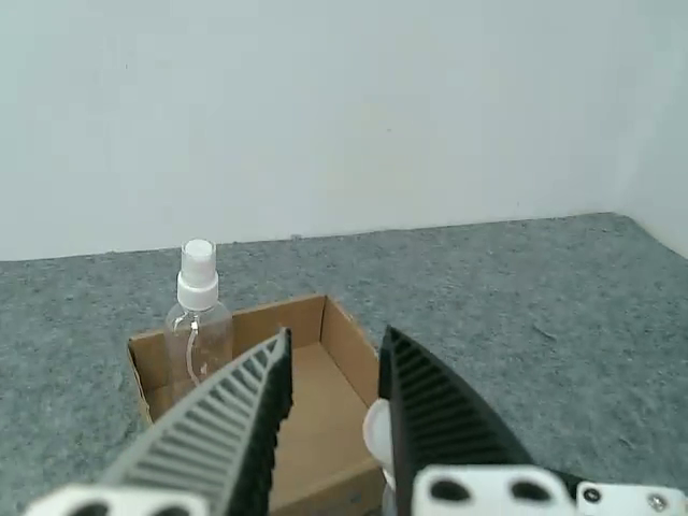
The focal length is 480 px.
Would point 120,362 be farther from the viewpoint than point 500,195? No
whats closer to the camera point 625,406 or point 106,238 Point 625,406
Estimate depth: point 167,283. Use mm. No need to be exact. 480 millimetres
Tell me how far it is between point 167,283 and point 120,362. Use mm. No need to be exact. 109 millimetres
